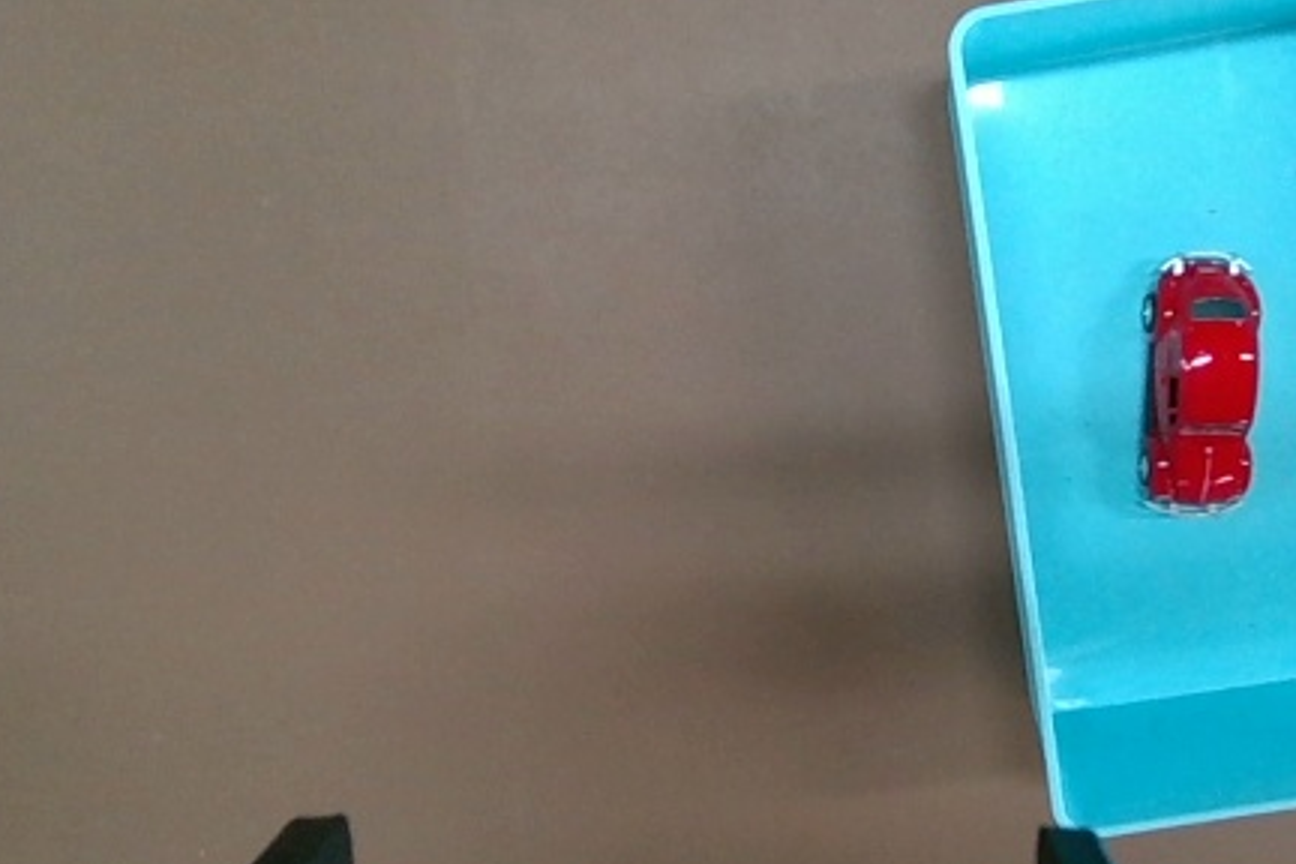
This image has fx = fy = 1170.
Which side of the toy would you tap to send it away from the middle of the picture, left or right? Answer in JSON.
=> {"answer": "left"}
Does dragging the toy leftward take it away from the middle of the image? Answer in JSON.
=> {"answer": "no"}
